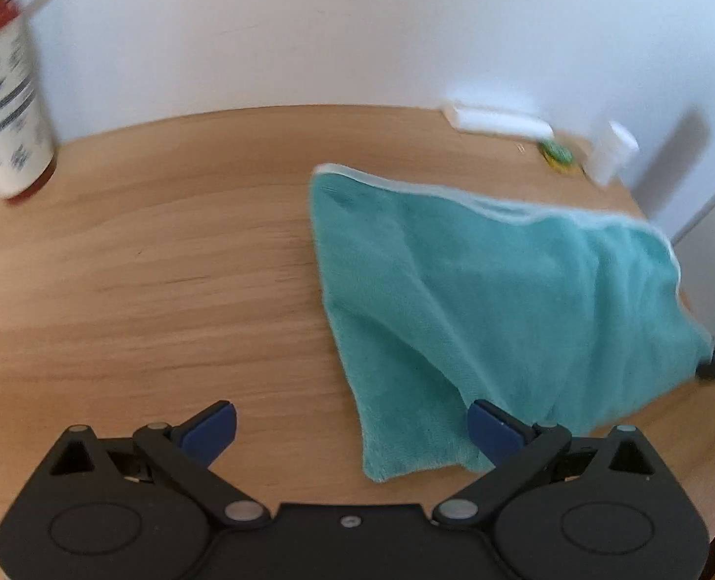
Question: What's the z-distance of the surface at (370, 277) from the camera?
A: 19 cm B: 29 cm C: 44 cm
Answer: A: 19 cm

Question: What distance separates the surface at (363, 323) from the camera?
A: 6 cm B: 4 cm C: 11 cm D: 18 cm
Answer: D: 18 cm

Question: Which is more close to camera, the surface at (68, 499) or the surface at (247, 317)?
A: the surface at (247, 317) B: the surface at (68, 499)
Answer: B: the surface at (68, 499)

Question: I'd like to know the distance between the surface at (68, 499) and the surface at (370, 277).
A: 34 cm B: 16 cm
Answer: B: 16 cm

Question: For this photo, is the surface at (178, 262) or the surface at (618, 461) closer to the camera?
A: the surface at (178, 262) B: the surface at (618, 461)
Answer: B: the surface at (618, 461)

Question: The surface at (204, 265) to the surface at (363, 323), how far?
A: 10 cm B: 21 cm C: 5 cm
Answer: A: 10 cm

